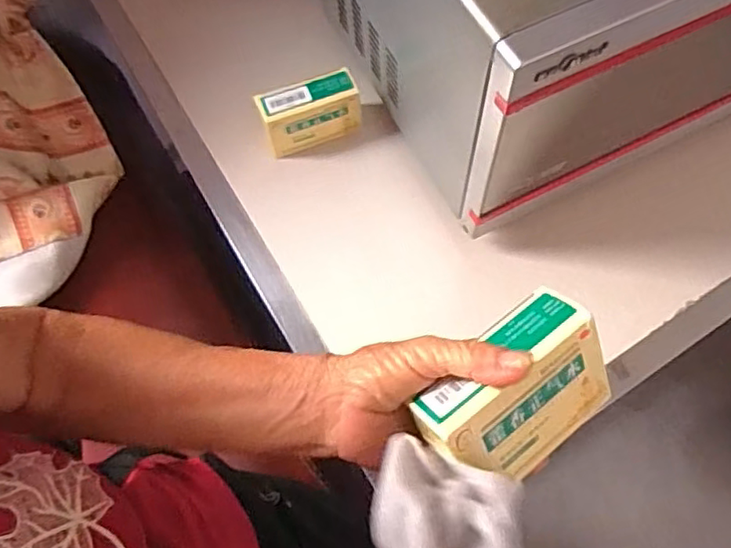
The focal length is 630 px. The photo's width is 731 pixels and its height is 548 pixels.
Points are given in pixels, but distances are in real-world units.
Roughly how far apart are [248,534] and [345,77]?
0.449 metres

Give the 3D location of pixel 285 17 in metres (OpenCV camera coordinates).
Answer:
(-0.100, -0.330, 0.798)

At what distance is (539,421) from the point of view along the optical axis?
33.5 cm

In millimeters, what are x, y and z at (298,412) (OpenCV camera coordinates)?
(-34, 72, 340)

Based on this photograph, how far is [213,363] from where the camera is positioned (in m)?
0.360

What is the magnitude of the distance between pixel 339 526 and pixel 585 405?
336mm

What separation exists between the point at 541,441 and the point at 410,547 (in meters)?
0.097

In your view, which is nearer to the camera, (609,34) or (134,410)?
(134,410)

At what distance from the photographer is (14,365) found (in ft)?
1.153

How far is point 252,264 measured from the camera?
67.3 centimetres

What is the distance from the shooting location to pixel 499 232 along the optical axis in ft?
2.130

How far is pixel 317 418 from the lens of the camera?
338 millimetres

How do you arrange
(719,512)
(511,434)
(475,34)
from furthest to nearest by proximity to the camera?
(719,512)
(475,34)
(511,434)

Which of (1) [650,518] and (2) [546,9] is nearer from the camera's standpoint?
(2) [546,9]

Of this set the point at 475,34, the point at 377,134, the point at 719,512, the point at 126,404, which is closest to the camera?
the point at 126,404

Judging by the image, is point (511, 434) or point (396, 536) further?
point (511, 434)

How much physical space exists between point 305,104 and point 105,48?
456 millimetres

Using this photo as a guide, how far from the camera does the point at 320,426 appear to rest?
0.338 meters

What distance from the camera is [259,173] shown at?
77.9 centimetres

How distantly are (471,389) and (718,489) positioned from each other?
1031 millimetres

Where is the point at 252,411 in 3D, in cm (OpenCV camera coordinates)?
(-5.8, 7.2, 34.5)

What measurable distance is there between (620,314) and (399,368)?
1.270 feet

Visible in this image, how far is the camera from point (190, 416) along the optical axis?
13.90 inches
